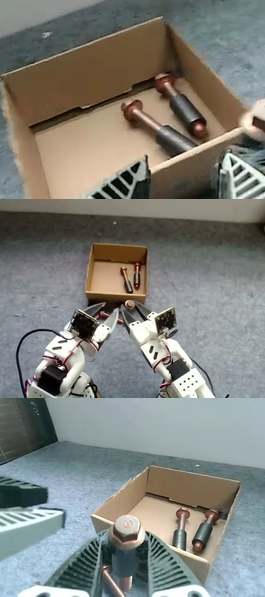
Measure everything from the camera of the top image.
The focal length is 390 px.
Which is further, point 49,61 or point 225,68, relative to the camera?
point 225,68

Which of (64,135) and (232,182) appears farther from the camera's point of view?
(64,135)

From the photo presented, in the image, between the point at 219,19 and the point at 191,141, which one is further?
the point at 219,19

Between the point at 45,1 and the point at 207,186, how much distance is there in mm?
316

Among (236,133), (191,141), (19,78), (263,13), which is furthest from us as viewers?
(263,13)

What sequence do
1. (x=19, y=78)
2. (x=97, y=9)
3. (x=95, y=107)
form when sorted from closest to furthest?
(x=19, y=78) < (x=95, y=107) < (x=97, y=9)

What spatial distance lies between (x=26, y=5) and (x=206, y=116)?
0.268 m

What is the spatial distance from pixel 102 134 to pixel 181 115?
0.070m

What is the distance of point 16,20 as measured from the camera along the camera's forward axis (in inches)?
18.84

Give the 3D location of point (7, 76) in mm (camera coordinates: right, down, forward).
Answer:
(-102, -18, 329)

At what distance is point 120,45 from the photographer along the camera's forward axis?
13.55 inches

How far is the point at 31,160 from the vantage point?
0.293 metres

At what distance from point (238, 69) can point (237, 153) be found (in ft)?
0.741

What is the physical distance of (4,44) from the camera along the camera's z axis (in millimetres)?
465

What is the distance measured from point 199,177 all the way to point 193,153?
26 millimetres

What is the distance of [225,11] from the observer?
431mm

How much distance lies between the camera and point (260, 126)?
14.2cm

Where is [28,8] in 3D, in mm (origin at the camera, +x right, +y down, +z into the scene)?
(-121, -107, 475)

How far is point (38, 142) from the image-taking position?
340mm

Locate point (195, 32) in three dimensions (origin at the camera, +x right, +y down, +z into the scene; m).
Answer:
(0.067, -0.072, 0.414)

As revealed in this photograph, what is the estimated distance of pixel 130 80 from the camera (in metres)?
0.357

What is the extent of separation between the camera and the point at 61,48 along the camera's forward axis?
1.441 ft

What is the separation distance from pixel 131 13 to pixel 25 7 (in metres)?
0.124
